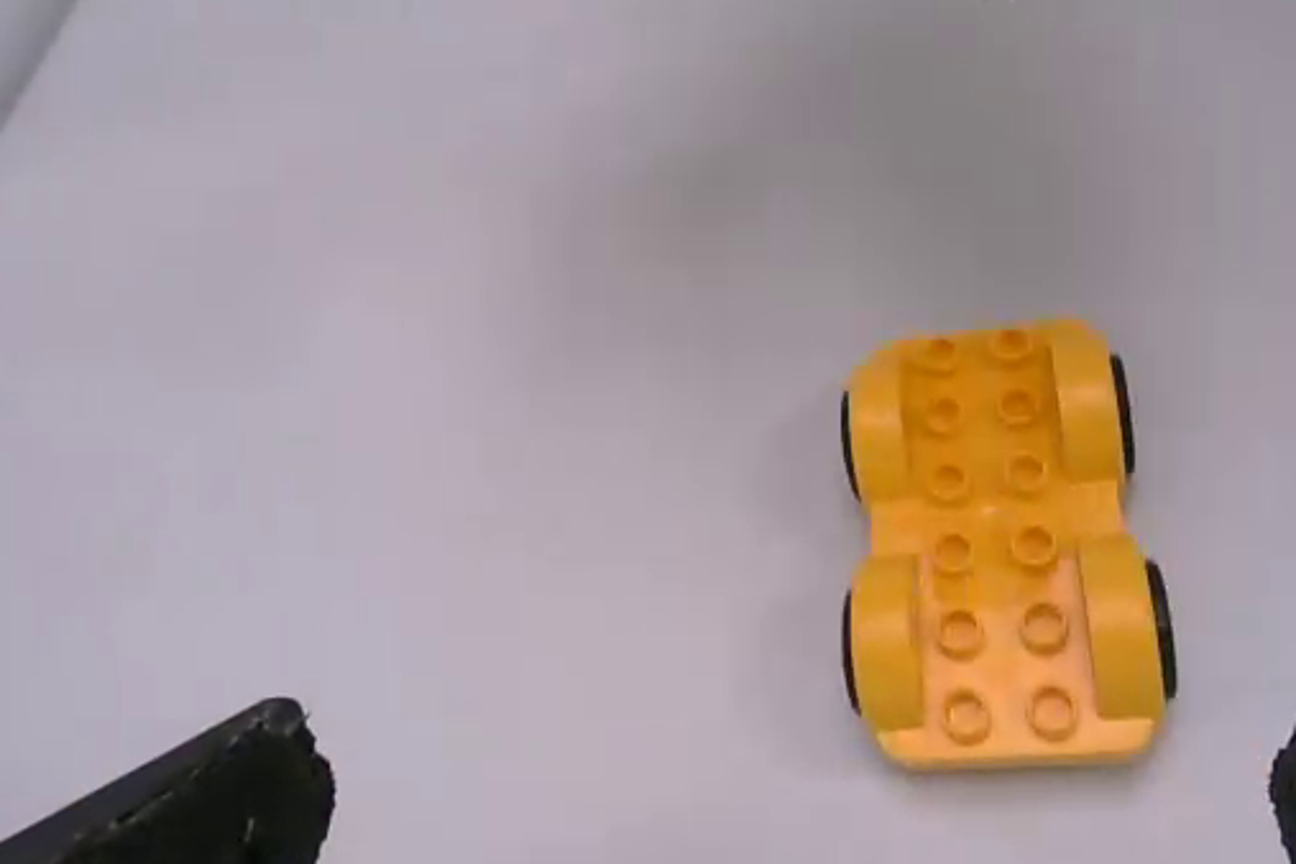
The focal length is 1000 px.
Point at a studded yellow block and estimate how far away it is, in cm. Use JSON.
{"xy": [1005, 619], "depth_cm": 19.2}
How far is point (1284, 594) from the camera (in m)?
0.202
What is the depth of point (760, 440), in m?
0.254
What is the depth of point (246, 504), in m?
0.290
